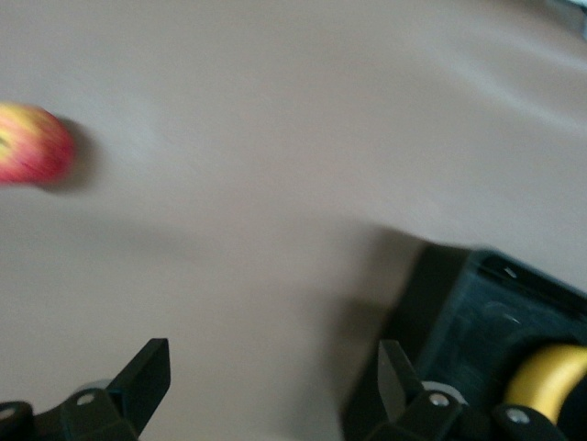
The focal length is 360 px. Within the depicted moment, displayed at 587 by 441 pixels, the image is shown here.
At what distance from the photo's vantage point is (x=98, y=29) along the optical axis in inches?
12.72

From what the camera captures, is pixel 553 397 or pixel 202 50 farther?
pixel 553 397

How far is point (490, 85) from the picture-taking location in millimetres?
360

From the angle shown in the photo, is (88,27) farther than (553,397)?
No

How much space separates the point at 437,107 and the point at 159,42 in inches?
10.89

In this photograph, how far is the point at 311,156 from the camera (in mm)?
352

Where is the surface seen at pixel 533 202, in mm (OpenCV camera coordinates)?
(254, -23, 377)

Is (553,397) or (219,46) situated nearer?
(219,46)

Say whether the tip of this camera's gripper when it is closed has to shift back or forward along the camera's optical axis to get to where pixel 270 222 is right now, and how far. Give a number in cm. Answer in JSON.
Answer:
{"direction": "forward", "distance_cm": 19.1}

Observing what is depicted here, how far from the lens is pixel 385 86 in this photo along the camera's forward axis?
351mm

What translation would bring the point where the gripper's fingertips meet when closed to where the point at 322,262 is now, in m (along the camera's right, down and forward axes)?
(0.037, -0.024, 0.200)

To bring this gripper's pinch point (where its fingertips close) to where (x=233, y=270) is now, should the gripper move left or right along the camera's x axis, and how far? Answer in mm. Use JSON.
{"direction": "left", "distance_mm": 53}

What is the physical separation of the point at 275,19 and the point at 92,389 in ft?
1.105

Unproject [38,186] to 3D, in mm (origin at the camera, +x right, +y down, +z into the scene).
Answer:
(-243, -35, 333)

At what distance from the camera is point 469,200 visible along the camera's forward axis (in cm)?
37.1

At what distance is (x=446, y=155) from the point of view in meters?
0.363

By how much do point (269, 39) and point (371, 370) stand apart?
34.5 cm

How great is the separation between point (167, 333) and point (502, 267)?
329 millimetres

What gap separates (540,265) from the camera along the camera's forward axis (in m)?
0.386

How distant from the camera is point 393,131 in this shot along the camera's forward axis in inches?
14.02

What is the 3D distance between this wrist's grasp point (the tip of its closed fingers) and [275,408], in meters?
0.249

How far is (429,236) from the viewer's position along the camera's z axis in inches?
14.61

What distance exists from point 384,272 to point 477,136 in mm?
169

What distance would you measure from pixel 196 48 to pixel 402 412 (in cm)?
34.0

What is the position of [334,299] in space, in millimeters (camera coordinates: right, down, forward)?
(39, 78, 369)
